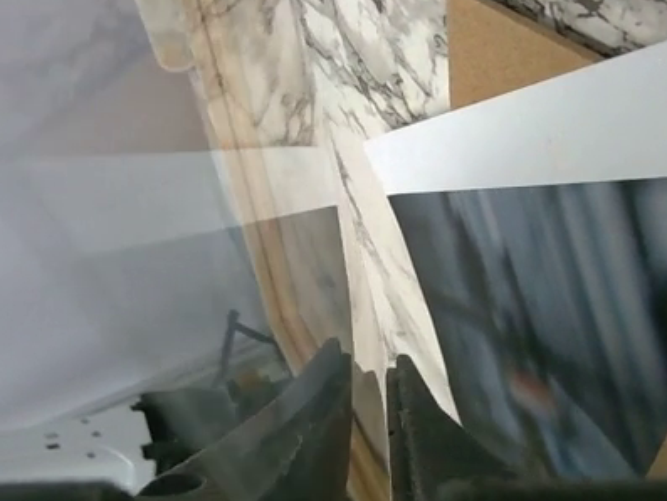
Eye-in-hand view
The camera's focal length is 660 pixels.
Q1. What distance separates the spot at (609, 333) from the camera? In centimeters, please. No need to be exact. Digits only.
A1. 11

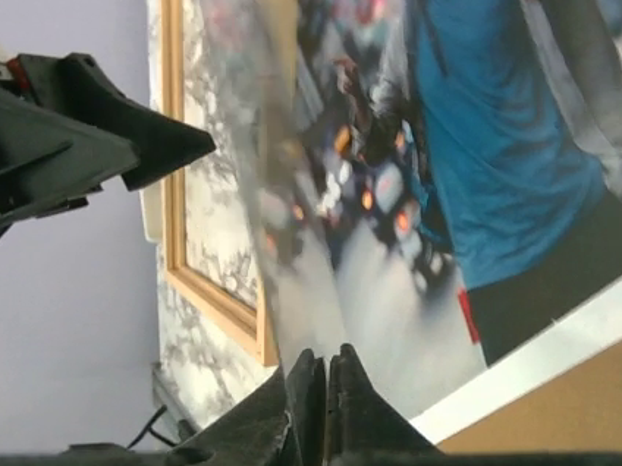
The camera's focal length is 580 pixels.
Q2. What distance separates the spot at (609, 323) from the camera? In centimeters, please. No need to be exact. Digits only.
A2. 18

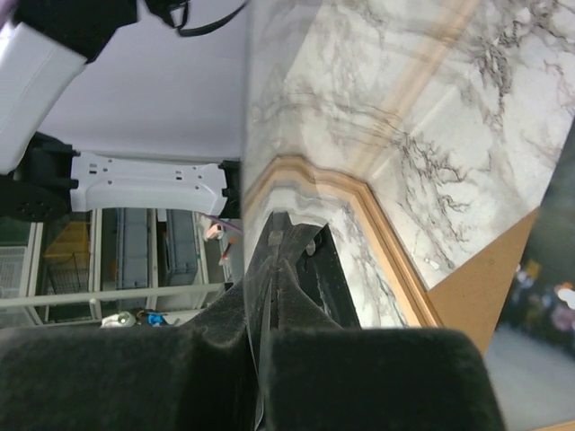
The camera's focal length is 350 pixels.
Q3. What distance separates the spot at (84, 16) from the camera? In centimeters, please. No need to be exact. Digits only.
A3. 26

